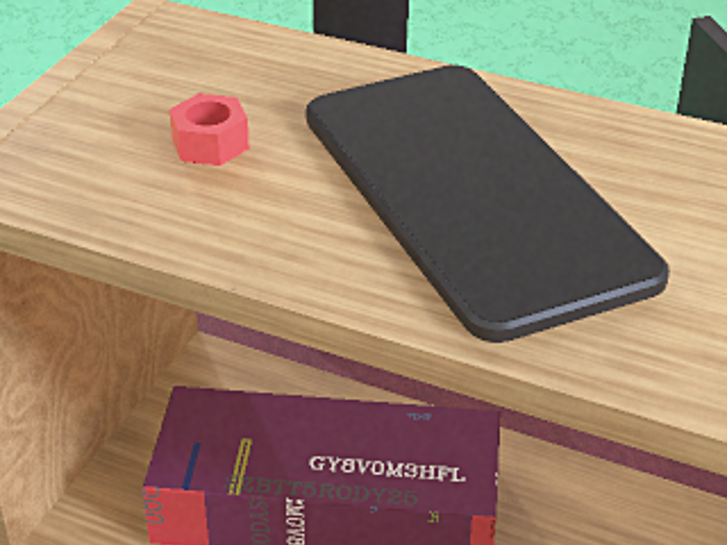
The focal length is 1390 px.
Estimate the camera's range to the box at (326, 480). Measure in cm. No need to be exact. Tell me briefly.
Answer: That's 59 centimeters.
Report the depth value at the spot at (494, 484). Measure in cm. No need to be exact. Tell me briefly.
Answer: Roughly 58 centimeters from the viewpoint.
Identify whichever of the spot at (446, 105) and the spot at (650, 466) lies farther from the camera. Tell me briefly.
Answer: Farther: the spot at (650, 466)
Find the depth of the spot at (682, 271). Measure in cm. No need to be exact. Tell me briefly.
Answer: The spot at (682, 271) sits about 45 centimeters away.
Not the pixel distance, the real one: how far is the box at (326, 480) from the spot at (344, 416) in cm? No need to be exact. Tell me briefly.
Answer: 4 centimeters or so.
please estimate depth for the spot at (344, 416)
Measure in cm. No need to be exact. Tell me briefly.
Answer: Roughly 62 centimeters from the viewpoint.
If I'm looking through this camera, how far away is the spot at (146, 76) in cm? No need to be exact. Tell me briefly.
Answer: Looks like 55 centimeters.
